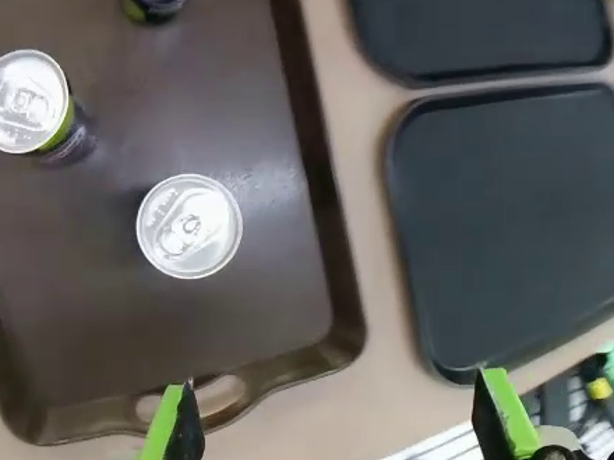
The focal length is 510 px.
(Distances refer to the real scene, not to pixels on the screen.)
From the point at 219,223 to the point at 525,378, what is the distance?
1.214 feet

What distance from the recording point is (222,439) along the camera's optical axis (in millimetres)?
379

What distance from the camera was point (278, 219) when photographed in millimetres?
382

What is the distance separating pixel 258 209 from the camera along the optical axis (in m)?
0.38

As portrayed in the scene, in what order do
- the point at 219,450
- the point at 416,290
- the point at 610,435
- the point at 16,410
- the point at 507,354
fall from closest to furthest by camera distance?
the point at 16,410
the point at 219,450
the point at 416,290
the point at 507,354
the point at 610,435

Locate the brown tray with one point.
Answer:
(258,141)

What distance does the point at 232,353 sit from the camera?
37.7 cm

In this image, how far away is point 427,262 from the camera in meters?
0.42

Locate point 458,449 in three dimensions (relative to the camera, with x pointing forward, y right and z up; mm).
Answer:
(631, 206, -303)

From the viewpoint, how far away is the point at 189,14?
1.152 feet

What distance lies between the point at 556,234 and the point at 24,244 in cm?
47.6

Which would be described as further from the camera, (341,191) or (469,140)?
(469,140)

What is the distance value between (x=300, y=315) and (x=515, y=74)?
30.3 cm

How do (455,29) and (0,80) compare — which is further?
(455,29)

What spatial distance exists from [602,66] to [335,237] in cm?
37.5

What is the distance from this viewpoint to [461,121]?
42.7 centimetres

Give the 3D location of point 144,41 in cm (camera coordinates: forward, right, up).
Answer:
(34.3, -12.0, 13.9)

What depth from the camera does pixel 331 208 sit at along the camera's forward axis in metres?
0.38
